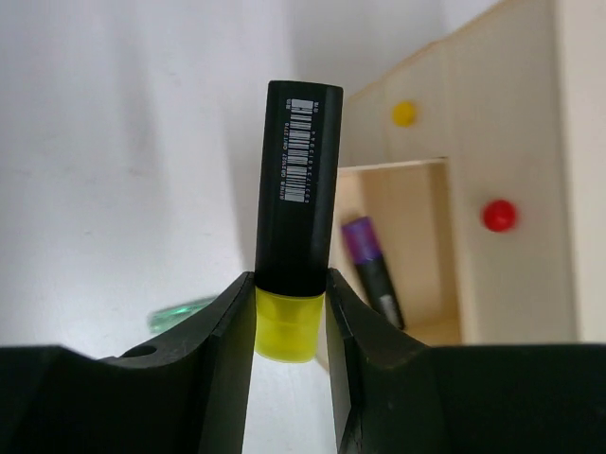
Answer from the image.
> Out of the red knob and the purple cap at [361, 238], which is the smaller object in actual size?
red knob
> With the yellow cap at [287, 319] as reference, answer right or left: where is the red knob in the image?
right
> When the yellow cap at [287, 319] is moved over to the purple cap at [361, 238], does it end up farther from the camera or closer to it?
farther
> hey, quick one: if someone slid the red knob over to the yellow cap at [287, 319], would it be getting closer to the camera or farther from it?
closer
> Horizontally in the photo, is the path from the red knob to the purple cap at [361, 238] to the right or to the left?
left
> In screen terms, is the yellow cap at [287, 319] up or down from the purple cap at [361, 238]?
down
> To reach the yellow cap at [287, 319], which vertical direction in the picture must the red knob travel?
down
